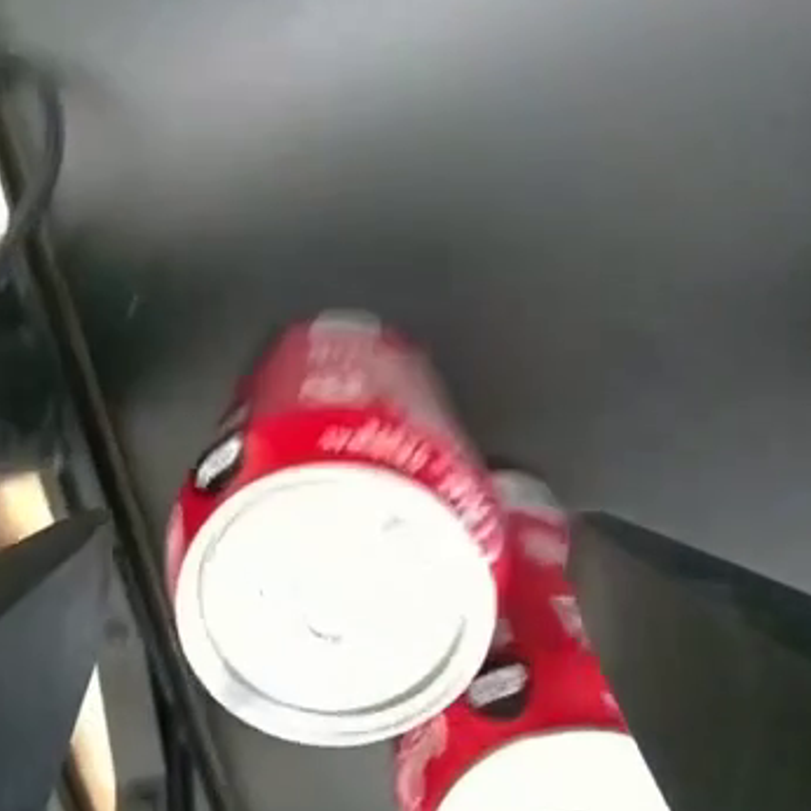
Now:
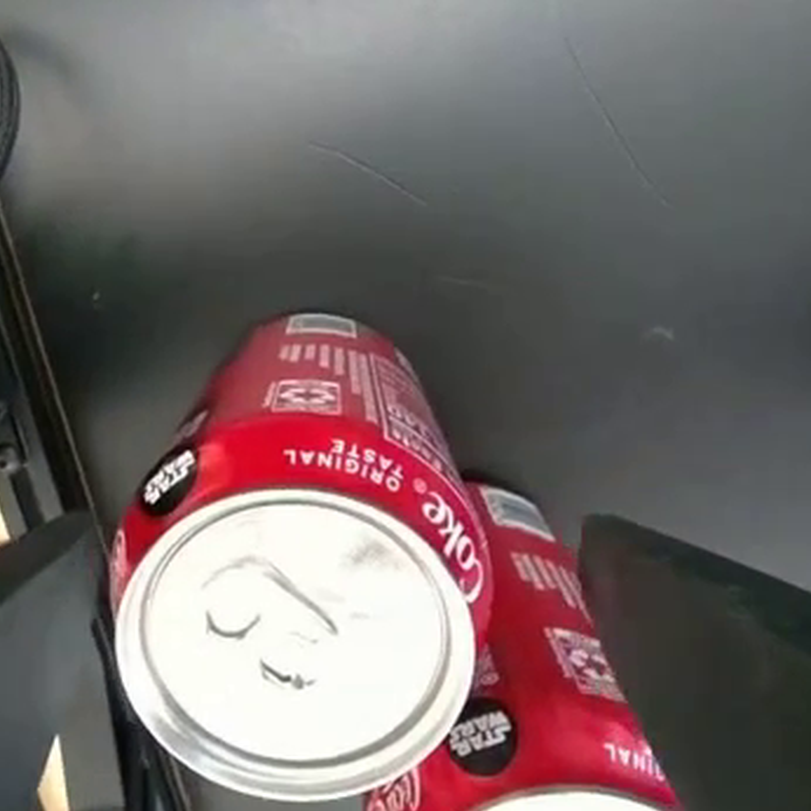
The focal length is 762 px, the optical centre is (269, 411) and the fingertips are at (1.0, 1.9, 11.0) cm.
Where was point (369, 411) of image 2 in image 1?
[393, 400]
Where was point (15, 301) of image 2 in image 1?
[60, 310]
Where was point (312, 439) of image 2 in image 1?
[344, 426]
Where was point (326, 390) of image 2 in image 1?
[354, 381]
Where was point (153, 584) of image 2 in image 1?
[208, 556]
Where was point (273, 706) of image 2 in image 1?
[314, 659]
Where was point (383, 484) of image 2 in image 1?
[408, 464]
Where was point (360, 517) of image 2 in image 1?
[388, 493]
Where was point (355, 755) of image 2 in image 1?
[386, 702]
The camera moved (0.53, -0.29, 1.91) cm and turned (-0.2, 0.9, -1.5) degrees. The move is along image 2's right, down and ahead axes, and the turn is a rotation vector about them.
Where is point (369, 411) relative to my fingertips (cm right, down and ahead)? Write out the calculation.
Same point in image 1: (393, 400)
Lens distortion: small, but the parallax is too slight for a reliable depth
Estimated depth ≈ 14.2 cm
Right of the camera = (x − centre x) × depth ÷ focal length = (369 − 269) × 14.2 ÷ 762 = 1.9 cm
Down from the camera = (y − centre y) × depth ÷ focal length = (411 − 411) × 14.2 ÷ 762 = 0.0 cm
From the fingertips = (right, down, depth) − fingertips = (1.9, 0.0, 14.2) − (1.0, 1.9, 11.0) = (0.9, -1.9, 3.2) cm
Would closing now pinch that exact spot? no
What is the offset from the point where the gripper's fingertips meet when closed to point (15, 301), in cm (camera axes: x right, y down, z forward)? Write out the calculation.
Same point in image 1: (60, 310)
Lens distortion: small
Corrected for the turn = (60, 310) rotated by (0.2, -0.9, 1.5) degrees = (50, 301)
Disparity in x = 50 − 15 = 35 px
Pixels from centre = 50 − 269 = -219 px
Depth = (focal length × move right − pixels from centre × move ahead) ÷ disparity = (762 × 0.53 − (-219) × 1.91) ÷ 35 = (403.86 − (-418.29)) ÷ 35 = 822.15 ÷ 35 = 23.5 cm
Right of the camera = (x − centre x) × depth ÷ focal length = (15 − 269) × 23.5 ÷ 762 = -7.8 cm
Down from the camera = (y − centre y) × depth ÷ focal length = (301 − 411) × 23.5 ÷ 762 = -3.4 cm
From the fingertips = (right, down, depth) − fingertips = (-7.8, -3.4, 23.5) − (1.0, 1.9, 11.0) = (-8.8, -5.3, 12.5) cm
Would closing now pinch that exact spot? no
